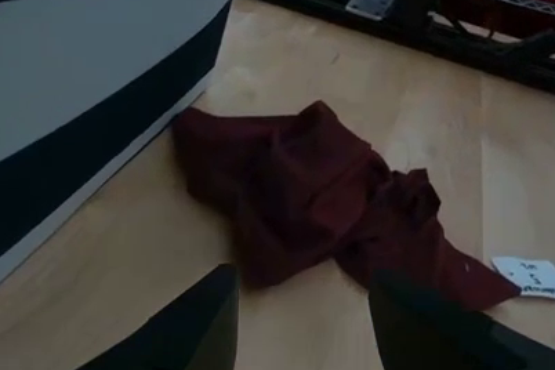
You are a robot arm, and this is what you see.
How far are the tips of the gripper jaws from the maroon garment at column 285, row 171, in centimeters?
About 18.0 centimeters straight-line.

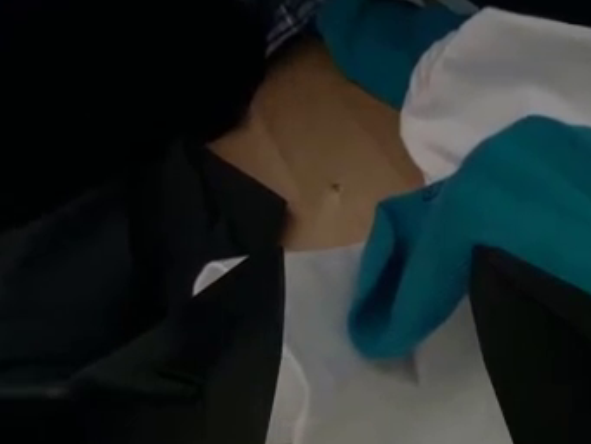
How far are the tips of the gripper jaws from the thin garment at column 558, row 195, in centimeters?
About 5.8 centimeters straight-line.

